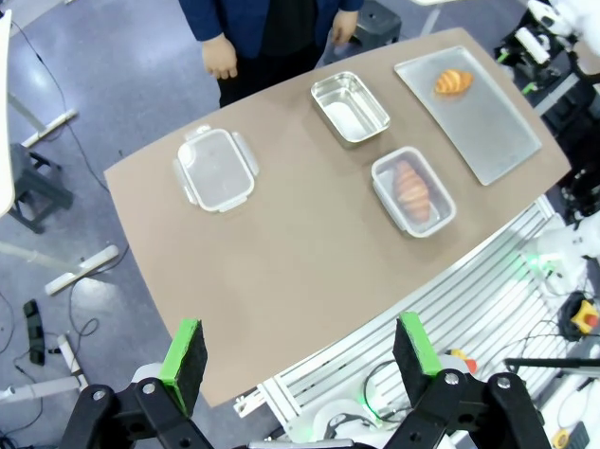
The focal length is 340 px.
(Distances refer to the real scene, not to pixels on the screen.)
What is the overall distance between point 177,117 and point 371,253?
151.8 cm

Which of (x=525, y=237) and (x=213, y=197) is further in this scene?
(x=525, y=237)

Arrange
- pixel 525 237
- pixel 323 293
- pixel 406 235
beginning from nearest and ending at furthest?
pixel 323 293
pixel 406 235
pixel 525 237

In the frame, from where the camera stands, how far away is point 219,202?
28.82 inches

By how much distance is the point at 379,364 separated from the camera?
0.786 metres

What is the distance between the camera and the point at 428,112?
838 mm

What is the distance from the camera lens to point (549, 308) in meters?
0.847

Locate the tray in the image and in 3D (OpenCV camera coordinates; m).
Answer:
[490,129], at (0.534, -0.269, 0.839)

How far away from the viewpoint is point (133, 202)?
2.382 feet

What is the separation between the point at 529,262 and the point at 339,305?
641mm

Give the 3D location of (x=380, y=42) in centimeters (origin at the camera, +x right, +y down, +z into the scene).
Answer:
(41.7, -94.8, 158.4)

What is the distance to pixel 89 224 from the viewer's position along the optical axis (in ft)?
5.313

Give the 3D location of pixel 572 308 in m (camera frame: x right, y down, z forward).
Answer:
(0.874, 0.265, 0.830)

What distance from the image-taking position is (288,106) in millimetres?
812

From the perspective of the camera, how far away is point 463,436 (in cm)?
67.5

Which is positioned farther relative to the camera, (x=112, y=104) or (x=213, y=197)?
(x=112, y=104)

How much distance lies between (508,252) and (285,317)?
0.688 meters

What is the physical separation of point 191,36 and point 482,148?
196.2cm
